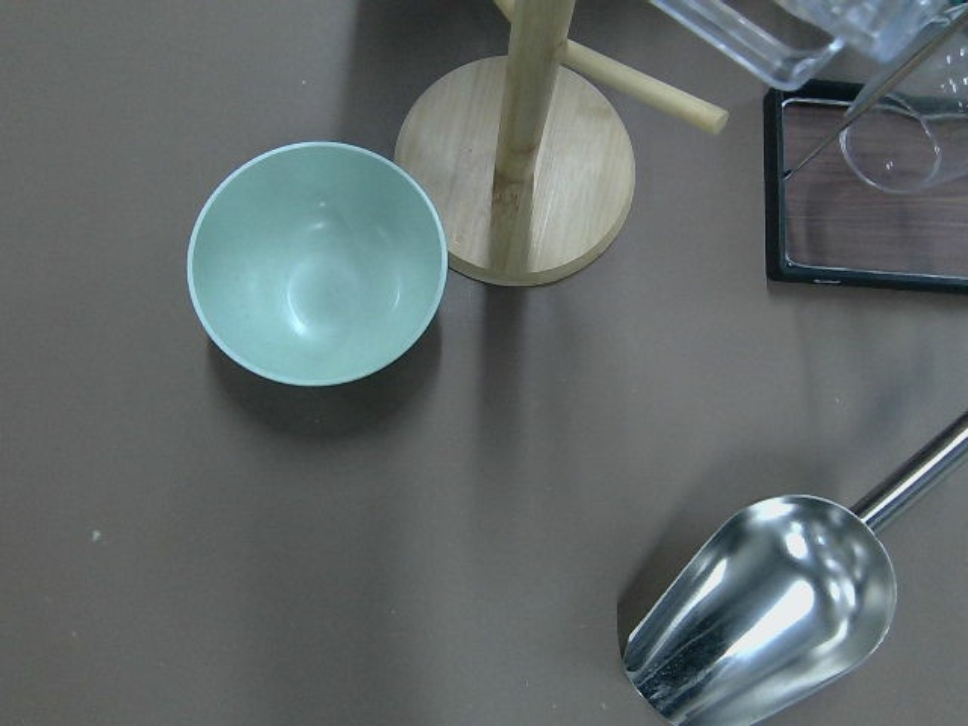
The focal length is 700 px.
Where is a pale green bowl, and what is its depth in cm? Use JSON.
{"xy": [318, 250], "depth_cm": 41.4}
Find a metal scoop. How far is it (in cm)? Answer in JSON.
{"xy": [778, 608], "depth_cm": 38.2}
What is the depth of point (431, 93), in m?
0.440
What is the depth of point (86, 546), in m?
0.387
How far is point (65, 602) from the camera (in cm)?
38.1
